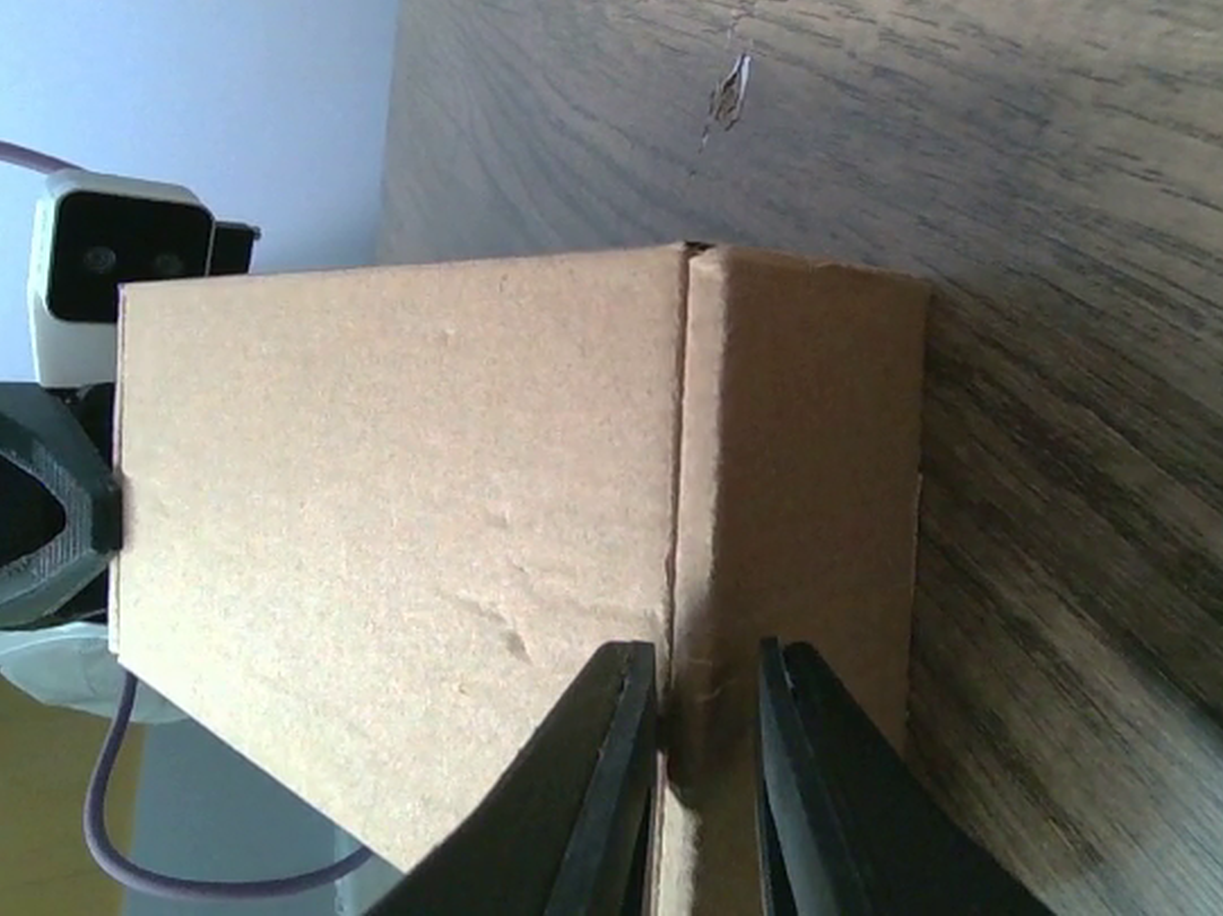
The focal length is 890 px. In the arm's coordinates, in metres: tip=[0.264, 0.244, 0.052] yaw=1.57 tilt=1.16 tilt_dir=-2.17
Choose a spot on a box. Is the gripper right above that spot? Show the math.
Box: pixel (417, 485)
Spot straight below the gripper: (706, 691)
Gap right in the image ≈ -0.046 m
Gap up in the image ≈ 0.022 m
Image right, in the arm's axes = (cos(yaw), sin(yaw)) = (cos(1.57), sin(1.57)) = (0.001, 1.000)
Image up, in the arm's axes = (-sin(yaw), cos(yaw)) = (-1.000, 0.001)
Move = gap right × image right + gap up × image up = -0.046 × (0.001, 1.000) + 0.022 × (-1.000, 0.001) = (-0.022, -0.046) m
New position = tip + move = (0.264, 0.244) + (-0.022, -0.046) = (0.242, 0.198) m
Distance to move = √((-0.022)² + (-0.046)²) = 0.051 m
Lined up (within 0.02 m)? 0.051 ≥ 0.02, so no
